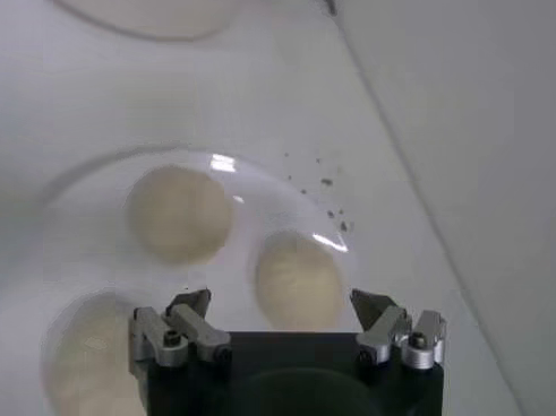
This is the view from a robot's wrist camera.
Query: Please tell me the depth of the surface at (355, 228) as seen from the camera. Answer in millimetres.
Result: Roughly 408 millimetres
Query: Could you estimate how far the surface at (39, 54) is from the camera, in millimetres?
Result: Roughly 315 millimetres
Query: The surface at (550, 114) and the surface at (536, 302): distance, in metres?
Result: Roughly 0.190 metres
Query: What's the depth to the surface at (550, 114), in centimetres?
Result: Roughly 36.9 centimetres
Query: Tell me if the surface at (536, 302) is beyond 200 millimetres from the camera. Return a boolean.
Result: True
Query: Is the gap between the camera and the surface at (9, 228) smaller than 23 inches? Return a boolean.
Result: True
